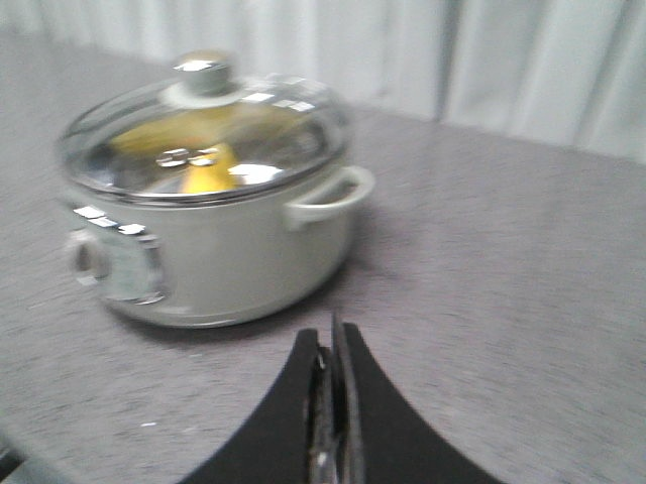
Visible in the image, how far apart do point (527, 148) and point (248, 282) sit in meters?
0.482

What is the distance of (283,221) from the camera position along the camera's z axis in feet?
1.191

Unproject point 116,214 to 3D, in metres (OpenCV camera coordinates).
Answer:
(-0.141, -0.011, 0.346)

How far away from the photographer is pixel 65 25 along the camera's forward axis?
1.119 meters

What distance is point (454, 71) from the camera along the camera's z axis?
0.710 metres

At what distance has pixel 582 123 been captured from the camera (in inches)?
26.04

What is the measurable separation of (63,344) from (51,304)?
0.058 metres

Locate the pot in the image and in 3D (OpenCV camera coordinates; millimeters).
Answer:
(212, 232), at (-74, 1, 344)

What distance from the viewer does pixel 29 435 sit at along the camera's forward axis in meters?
0.347

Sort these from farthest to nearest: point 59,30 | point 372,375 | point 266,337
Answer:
point 59,30
point 266,337
point 372,375

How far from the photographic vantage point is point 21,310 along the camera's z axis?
44.9cm

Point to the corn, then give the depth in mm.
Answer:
(208, 172), 351 mm

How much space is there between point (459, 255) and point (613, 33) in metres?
0.337

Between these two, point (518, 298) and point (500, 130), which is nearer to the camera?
point (518, 298)

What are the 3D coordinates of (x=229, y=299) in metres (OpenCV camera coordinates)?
(-0.069, 0.053, 0.380)

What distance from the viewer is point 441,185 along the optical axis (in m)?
0.613

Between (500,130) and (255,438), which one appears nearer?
(255,438)

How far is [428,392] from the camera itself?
36.8 centimetres

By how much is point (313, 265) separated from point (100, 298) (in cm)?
20.5
